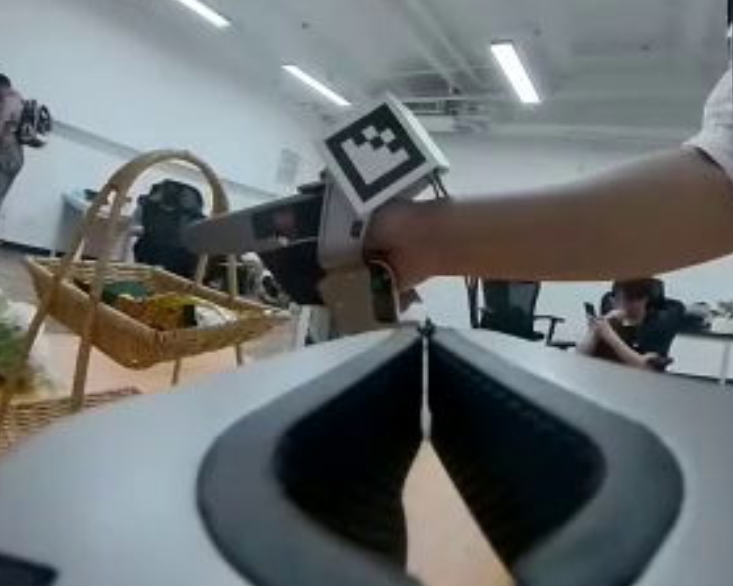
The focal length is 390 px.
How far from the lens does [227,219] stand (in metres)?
0.286

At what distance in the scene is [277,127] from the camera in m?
5.867

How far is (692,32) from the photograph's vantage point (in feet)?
9.131

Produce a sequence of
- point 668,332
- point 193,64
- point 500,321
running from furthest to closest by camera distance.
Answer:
point 193,64 → point 500,321 → point 668,332

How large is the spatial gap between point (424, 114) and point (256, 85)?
2613 mm

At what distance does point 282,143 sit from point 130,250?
2.843 metres

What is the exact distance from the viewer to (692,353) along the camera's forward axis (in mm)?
3559

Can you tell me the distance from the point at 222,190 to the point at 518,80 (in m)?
3.715

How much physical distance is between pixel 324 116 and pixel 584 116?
4.203 m

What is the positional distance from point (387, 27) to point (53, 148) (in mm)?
4078

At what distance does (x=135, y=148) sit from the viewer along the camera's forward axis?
4.341 meters

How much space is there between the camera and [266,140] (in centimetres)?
581.6

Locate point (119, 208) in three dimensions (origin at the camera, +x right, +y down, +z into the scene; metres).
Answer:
(-0.188, -0.051, 0.279)

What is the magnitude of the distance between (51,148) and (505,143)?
5.617m

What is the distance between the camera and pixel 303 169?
252.98 inches

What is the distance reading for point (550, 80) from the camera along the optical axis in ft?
14.301

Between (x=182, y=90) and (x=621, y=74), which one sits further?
(x=182, y=90)

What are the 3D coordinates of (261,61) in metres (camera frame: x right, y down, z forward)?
(-1.636, -3.229, 5.032)

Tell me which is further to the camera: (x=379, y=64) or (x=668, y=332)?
(x=379, y=64)

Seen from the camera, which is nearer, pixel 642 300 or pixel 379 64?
pixel 642 300

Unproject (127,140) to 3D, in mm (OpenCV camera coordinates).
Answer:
(-2929, -1610, 4229)

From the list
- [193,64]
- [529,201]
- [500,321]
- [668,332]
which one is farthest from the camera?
[193,64]

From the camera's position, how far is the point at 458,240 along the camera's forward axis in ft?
0.900
